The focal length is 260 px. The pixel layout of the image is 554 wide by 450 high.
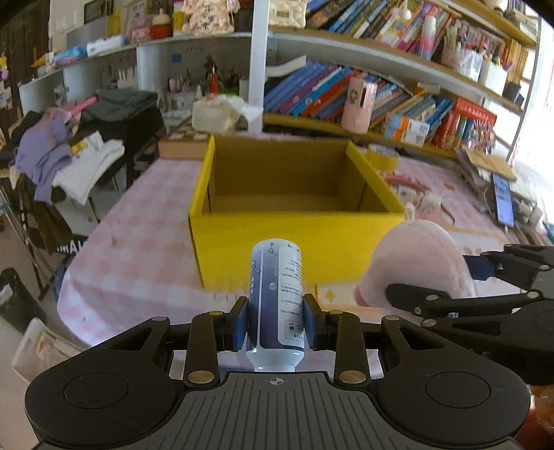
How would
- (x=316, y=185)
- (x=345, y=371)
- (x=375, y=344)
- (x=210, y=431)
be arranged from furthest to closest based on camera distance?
(x=316, y=185)
(x=375, y=344)
(x=345, y=371)
(x=210, y=431)

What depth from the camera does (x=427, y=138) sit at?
75.3 cm

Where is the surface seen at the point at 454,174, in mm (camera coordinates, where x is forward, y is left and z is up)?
(686, -580, 209)

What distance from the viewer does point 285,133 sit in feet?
2.550

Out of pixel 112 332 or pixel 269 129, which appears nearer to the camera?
pixel 112 332

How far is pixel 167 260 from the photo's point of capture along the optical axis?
13.28 inches

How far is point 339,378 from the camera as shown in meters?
0.059

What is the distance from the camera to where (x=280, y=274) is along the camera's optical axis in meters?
0.140

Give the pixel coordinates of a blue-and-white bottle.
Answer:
(277, 298)

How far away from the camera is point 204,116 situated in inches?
21.01

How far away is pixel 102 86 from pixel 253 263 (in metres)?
1.275

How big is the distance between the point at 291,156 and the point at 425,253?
32.3cm

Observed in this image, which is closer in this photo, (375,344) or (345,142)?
(375,344)

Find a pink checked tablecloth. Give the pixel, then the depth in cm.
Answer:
(139,242), 35.6 cm

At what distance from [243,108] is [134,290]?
44.8cm

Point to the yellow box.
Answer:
[298, 239]

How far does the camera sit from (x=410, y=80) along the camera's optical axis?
73.3 centimetres

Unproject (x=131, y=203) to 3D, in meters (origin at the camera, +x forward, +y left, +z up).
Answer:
(0.426, 0.275, 0.066)

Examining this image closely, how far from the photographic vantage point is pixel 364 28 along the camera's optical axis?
1.770 ft

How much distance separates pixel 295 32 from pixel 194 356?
743 millimetres
